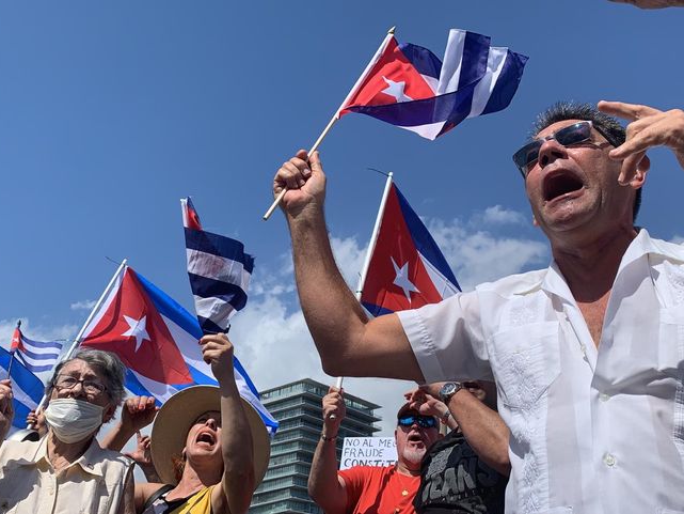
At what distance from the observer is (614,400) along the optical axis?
1960 mm

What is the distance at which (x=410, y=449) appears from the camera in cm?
471

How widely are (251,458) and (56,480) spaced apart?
1021 mm

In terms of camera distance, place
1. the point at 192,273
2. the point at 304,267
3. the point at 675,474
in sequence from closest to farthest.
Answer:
1. the point at 675,474
2. the point at 304,267
3. the point at 192,273

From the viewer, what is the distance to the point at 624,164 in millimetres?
1927

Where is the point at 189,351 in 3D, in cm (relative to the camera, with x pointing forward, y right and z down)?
(933, -185, 114)

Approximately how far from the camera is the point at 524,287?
95.6 inches

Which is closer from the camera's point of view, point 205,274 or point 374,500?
point 374,500

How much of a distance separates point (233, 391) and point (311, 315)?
1853mm

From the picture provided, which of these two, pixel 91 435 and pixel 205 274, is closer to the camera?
pixel 91 435

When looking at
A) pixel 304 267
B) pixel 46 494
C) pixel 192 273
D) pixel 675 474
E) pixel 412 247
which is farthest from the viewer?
pixel 412 247

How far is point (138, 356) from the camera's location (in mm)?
9049

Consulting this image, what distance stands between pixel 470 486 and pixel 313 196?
1.63 metres

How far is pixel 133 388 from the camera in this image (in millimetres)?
8948

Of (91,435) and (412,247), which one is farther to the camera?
(412,247)

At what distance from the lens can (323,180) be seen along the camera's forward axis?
2.58m

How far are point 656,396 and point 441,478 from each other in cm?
179

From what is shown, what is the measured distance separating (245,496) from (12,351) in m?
6.03

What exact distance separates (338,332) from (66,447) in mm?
2567

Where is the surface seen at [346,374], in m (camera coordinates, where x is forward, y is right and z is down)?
(2.44, 0.01, 0.37)

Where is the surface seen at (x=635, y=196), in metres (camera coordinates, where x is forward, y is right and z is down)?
(2.77, 1.05, -0.22)

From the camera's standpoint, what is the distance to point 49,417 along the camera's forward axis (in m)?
4.24

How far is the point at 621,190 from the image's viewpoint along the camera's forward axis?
8.35ft
